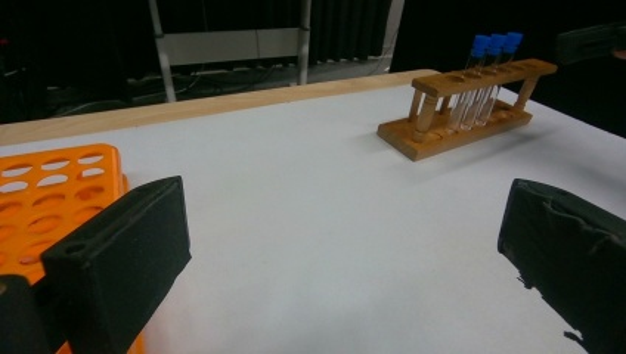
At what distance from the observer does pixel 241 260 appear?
238mm

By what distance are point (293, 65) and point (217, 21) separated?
0.670 metres

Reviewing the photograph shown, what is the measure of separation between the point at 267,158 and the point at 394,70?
138.2 cm

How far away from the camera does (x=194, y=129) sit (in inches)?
15.08

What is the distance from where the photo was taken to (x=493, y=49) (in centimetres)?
35.3

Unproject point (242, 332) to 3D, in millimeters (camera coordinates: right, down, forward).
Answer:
(-43, 95, 195)

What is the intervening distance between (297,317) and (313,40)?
2.378 metres

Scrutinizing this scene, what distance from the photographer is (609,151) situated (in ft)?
1.386

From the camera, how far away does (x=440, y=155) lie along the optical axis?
379 mm

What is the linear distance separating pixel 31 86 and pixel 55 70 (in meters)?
0.192

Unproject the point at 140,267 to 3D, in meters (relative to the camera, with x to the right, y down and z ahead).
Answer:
(-0.037, 0.019, 0.068)

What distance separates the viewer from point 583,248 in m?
0.063

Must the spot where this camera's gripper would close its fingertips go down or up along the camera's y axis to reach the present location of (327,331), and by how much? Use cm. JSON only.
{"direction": "down", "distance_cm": 8.9}

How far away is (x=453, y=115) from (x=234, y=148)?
26.5 centimetres

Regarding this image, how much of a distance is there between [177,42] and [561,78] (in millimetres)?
1559

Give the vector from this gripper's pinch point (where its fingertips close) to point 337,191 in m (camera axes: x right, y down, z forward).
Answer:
(0.014, 0.005, 0.199)

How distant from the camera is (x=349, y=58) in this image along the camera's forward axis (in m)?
2.600

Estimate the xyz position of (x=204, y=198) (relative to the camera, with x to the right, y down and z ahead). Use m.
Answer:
(-0.098, 0.018, 0.288)

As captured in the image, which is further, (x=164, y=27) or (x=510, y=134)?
(x=164, y=27)

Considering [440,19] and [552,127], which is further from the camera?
[440,19]

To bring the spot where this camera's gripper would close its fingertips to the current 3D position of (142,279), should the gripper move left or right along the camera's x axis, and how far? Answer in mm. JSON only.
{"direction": "left", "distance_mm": 46}

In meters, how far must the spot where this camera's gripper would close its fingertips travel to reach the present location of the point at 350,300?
0.131

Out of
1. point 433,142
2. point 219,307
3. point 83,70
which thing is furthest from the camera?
point 83,70

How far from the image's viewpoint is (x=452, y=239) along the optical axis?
0.272 metres

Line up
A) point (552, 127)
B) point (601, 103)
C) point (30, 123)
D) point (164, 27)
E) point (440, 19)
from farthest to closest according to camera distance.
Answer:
1. point (164, 27)
2. point (440, 19)
3. point (601, 103)
4. point (552, 127)
5. point (30, 123)

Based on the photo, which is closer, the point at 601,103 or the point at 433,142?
the point at 433,142

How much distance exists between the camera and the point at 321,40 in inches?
92.65
